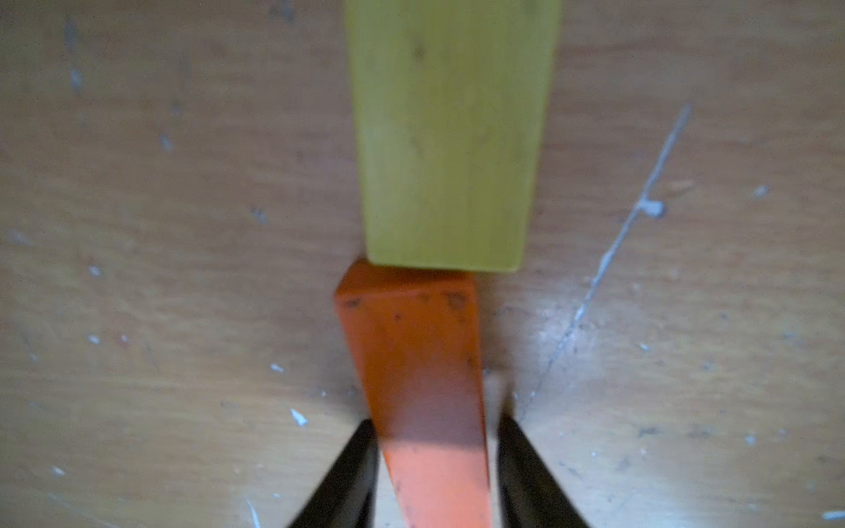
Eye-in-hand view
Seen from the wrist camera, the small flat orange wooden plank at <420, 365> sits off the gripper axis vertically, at 4.0 centimetres up.
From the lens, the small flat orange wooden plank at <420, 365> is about 6.6 centimetres away.
